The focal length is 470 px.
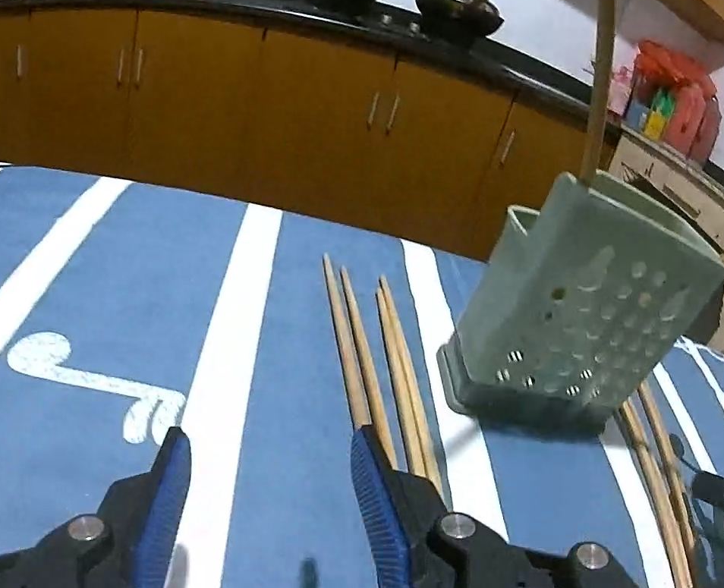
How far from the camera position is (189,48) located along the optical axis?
1.151 m

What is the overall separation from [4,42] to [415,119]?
134.7 centimetres

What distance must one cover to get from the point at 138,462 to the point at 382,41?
130.8 cm

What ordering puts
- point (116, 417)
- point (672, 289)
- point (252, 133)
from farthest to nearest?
1. point (252, 133)
2. point (672, 289)
3. point (116, 417)

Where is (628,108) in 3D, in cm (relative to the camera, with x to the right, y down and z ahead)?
(123.0, -82.9, 172.5)

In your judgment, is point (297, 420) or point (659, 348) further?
point (659, 348)

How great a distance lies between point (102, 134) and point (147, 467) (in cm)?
144.1

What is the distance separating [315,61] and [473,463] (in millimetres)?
1255

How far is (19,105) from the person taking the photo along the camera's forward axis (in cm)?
114.5

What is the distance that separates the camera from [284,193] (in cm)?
146.0

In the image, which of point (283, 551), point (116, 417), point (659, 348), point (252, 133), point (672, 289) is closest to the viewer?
point (283, 551)

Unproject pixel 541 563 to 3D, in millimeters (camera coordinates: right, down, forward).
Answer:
(37, 50, 75)

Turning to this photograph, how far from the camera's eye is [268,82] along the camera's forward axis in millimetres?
1240

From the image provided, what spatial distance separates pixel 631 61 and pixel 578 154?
87.9 centimetres

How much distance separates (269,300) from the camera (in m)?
0.286

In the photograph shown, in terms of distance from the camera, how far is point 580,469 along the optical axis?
254mm

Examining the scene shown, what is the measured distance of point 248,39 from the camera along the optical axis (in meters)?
1.160

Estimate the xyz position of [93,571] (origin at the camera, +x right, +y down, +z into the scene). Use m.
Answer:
(-0.042, 0.046, 0.057)

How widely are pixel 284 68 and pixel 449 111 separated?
503mm

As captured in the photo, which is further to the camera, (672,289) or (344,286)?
(344,286)

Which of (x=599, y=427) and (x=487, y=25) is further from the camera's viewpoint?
(x=487, y=25)

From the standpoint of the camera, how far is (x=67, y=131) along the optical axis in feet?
4.054

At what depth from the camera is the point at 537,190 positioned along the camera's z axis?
149.0cm
